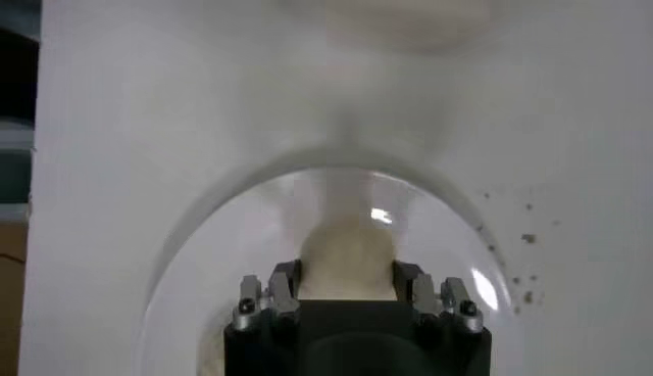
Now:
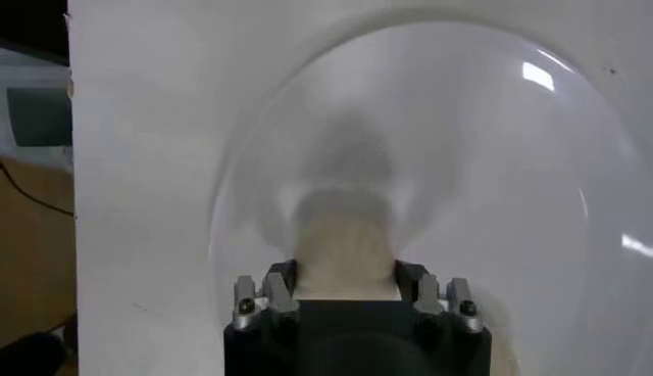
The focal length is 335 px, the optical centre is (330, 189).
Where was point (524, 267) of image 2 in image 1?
hidden
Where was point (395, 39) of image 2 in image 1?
[299, 180]
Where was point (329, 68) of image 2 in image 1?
[246, 201]
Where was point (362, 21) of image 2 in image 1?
[278, 161]
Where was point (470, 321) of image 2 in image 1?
on the gripper
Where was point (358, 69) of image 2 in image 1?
[270, 202]
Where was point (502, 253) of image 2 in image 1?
hidden
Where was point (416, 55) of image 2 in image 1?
[316, 192]
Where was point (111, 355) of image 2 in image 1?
out of view
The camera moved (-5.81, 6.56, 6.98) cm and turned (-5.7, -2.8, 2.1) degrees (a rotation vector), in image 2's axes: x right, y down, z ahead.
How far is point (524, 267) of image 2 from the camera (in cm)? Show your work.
Same point in image 1: hidden, so can't triangulate
Estimated depth ≈ 25.7 cm
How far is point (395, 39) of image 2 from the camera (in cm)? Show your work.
Same point in image 1: (299, 180)
Lens distortion: small
Without the rotation = (299, 180) rotated by (5.7, 2.8, -2.1) degrees = (314, 147)
Disparity in y = 147 − 39 = 108 px
Pixels from centre = 147 − 189 = -42 px
Depth = (focal length × move down − pixels from centre × move ahead) / disparity = (335 × 6.56 − (-42) × 6.98) / 108 = (2197.6 − (-293.16)) / 108 = 2490.76 / 108 = 23.1 cm
